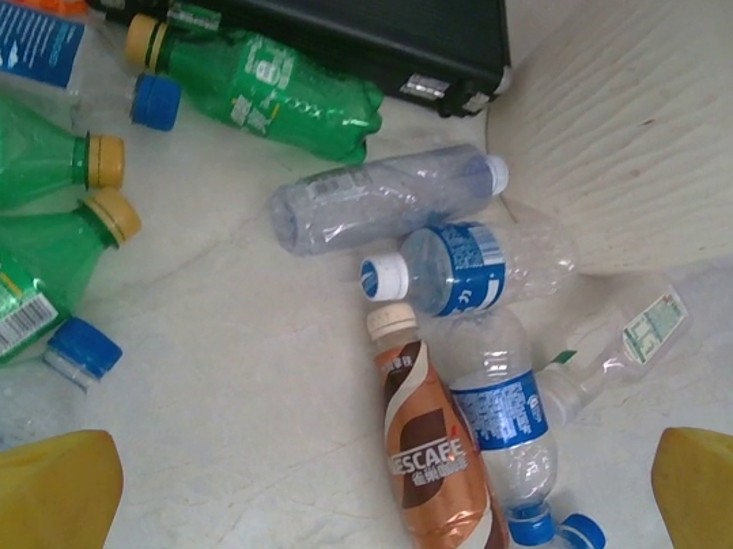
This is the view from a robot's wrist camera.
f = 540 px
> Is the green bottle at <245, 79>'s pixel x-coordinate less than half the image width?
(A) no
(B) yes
B
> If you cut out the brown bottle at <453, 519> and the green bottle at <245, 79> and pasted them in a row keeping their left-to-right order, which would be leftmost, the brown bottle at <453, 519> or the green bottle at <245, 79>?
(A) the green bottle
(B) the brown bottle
A
